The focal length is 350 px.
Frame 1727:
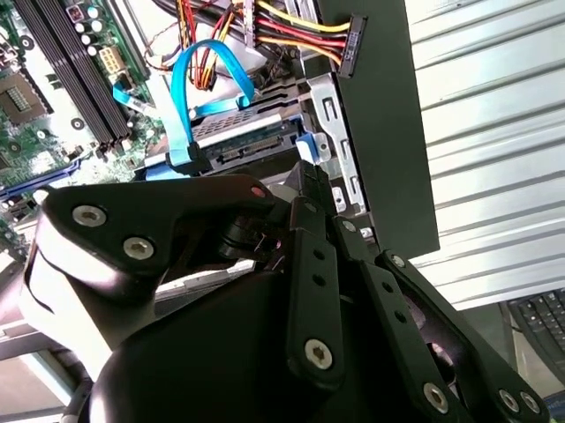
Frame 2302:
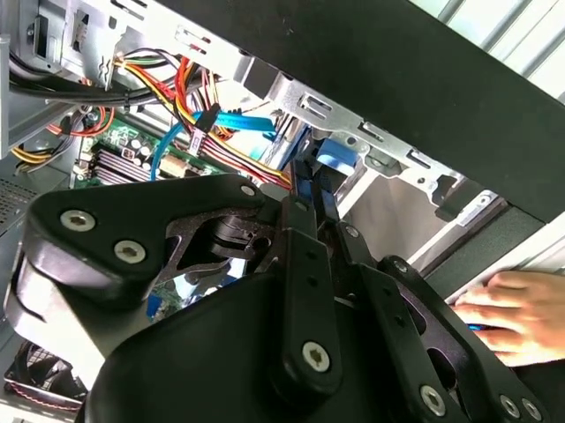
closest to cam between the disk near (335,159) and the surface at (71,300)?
surface at (71,300)
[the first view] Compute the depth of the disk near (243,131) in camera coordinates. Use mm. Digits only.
202
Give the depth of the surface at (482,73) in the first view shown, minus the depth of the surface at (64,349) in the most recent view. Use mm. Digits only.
255
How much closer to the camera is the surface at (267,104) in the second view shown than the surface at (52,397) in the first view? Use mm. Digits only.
245
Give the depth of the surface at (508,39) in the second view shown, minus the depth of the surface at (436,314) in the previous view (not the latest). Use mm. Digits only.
149
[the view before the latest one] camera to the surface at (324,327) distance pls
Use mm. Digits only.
72
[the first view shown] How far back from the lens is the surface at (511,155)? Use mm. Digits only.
367
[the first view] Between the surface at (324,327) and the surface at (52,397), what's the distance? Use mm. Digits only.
651
